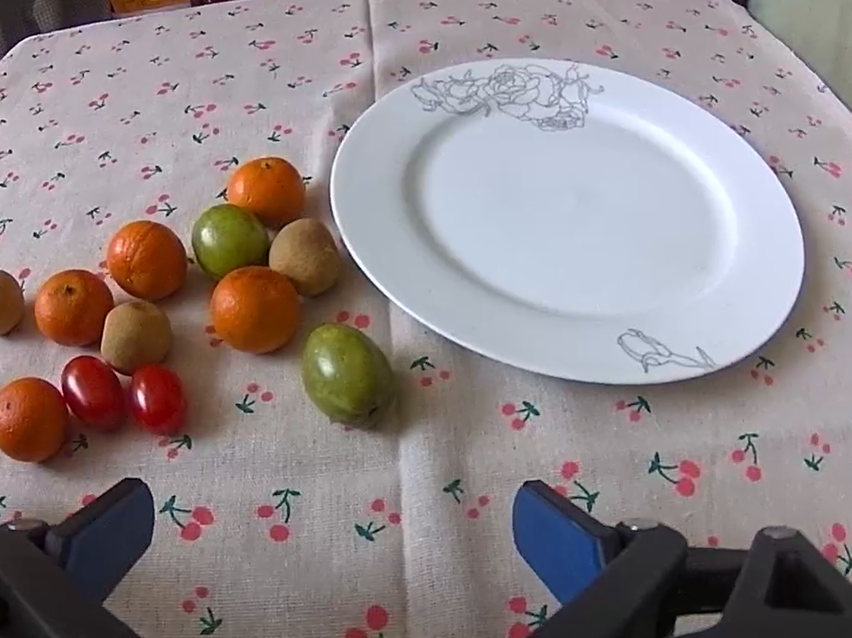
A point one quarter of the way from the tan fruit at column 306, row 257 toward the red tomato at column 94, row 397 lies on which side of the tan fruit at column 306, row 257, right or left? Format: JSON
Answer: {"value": "left"}
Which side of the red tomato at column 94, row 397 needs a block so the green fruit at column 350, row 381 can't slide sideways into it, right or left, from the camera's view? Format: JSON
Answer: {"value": "right"}
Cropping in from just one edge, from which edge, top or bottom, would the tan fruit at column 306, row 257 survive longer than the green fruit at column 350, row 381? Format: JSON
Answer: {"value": "bottom"}
